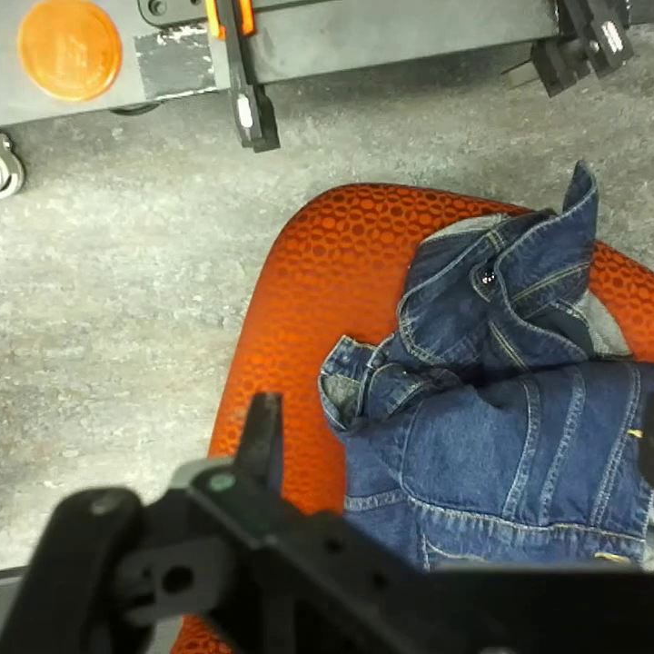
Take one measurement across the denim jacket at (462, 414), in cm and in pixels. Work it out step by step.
True size ≈ 25.7 cm
Endpoints: (346, 457), (614, 360)
Size in the image = √((614 − 346)² + (457 − 360)²) = 285 px
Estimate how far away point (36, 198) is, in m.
1.19
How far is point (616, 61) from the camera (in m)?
0.42
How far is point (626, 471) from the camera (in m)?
0.58
